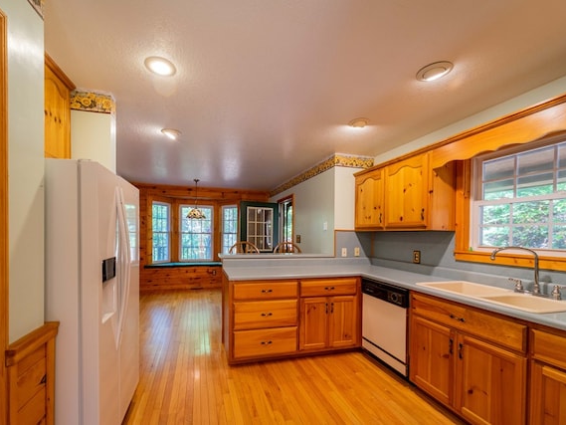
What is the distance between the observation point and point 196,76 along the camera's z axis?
5.35ft

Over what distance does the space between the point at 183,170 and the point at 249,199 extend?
2.32m

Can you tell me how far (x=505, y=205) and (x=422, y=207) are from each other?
0.59m

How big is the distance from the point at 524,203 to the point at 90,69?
3.19 meters

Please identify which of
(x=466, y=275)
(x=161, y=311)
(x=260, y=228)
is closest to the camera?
(x=466, y=275)

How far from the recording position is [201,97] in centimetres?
190

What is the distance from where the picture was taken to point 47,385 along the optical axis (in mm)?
1073

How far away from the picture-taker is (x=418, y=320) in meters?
2.07

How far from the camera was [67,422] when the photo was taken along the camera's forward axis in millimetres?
1129

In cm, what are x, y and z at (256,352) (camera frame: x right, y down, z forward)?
(-26, 133, 241)

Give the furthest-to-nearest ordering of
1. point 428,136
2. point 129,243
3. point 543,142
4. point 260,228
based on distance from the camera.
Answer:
1. point 260,228
2. point 428,136
3. point 543,142
4. point 129,243

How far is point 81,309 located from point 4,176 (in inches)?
25.6

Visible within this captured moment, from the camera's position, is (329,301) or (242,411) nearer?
(242,411)

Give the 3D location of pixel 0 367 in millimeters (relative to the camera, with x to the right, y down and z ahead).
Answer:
(-941, 516, 812)

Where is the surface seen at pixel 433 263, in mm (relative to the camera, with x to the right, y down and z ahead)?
(1492, 506, 2603)

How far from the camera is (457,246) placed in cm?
239

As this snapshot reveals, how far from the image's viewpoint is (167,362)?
96.5 inches

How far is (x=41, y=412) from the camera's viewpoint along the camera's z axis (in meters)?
1.04

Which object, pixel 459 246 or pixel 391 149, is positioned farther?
pixel 391 149

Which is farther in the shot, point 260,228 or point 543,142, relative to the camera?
point 260,228

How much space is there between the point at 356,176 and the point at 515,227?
64.7 inches

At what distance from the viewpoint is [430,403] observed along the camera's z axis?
6.44 ft

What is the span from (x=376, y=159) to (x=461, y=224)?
4.71 ft
